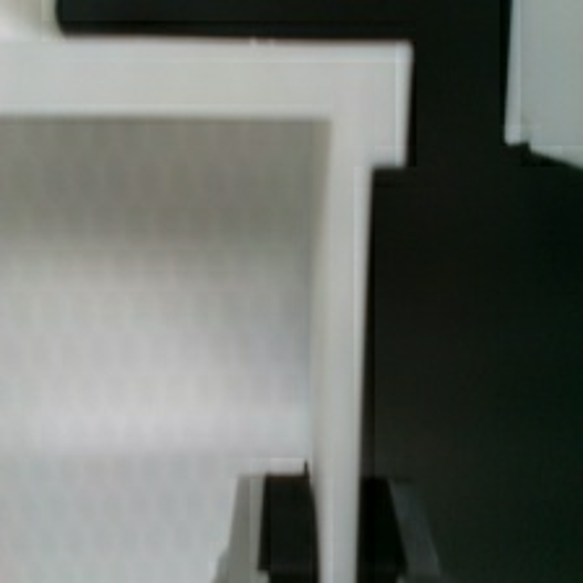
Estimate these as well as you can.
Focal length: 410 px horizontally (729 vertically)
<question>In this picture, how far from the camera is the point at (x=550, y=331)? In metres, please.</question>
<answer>about 0.124 m</answer>
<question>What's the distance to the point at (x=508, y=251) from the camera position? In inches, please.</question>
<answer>about 4.6 in</answer>
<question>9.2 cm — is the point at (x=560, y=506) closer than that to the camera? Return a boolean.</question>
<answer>false</answer>
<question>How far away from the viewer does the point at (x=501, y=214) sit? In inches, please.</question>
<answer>about 4.5 in</answer>
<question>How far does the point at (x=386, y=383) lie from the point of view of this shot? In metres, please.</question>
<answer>about 0.119 m</answer>
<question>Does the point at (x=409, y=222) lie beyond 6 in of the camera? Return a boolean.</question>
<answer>false</answer>
